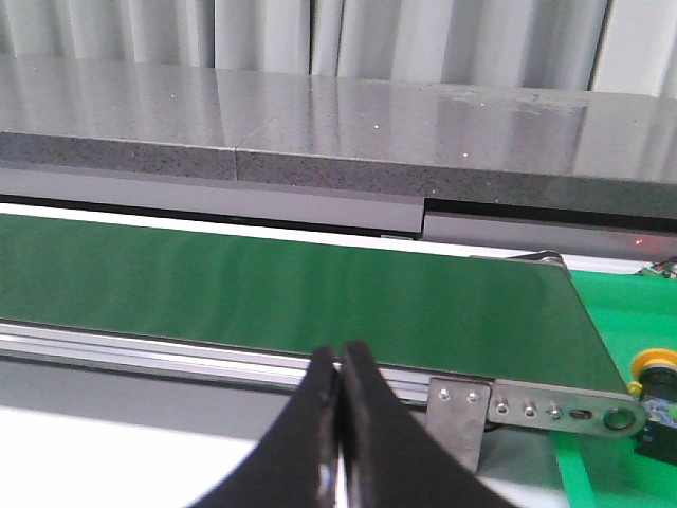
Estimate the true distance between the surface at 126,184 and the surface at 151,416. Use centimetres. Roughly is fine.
37 cm
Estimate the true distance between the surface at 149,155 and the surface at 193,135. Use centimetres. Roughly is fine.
6 cm
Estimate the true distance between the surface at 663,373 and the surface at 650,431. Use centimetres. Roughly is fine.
5 cm
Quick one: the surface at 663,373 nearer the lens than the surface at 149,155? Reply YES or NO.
YES
